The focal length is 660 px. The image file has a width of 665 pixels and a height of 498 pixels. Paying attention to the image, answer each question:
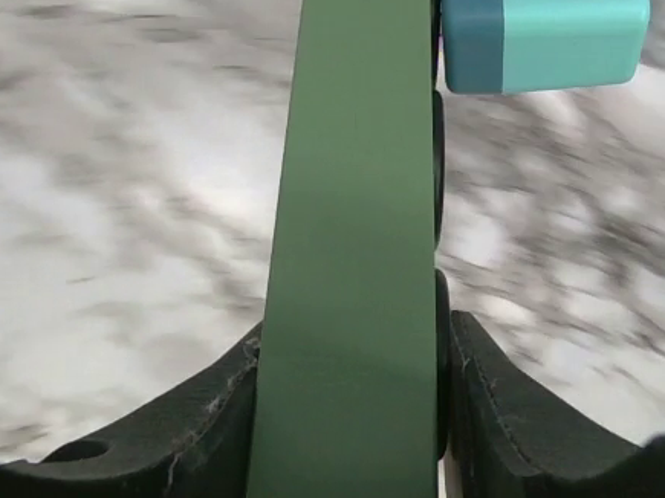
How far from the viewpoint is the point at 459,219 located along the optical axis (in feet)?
0.884

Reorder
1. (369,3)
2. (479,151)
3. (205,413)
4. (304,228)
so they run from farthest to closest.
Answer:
(479,151) > (369,3) > (304,228) > (205,413)

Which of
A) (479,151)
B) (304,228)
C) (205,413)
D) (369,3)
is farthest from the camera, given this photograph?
(479,151)

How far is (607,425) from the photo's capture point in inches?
10.87

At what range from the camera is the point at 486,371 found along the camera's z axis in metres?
0.103

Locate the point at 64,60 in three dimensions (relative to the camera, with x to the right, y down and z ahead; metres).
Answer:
(-0.097, -0.069, 0.252)

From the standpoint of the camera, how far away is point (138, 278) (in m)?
0.254

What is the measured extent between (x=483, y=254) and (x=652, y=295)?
8.1 centimetres

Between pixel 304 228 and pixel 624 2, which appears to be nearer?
pixel 304 228

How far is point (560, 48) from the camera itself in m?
0.147

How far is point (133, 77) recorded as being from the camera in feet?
0.836

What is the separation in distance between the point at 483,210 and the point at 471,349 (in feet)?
0.539

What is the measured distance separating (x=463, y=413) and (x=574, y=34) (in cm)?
9.2

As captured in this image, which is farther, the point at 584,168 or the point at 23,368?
the point at 584,168

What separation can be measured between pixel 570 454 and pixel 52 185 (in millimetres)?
226

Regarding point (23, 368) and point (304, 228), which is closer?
point (304, 228)

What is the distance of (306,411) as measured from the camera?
10.0 centimetres

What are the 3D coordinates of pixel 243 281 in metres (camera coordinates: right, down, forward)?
(-0.033, 0.012, 0.258)

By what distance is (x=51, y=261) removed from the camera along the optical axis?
25.0 cm

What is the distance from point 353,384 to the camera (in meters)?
0.102

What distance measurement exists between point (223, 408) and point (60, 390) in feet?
0.596

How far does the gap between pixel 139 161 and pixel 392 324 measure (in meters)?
0.175

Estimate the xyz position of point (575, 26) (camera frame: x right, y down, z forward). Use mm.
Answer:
(54, -50, 142)
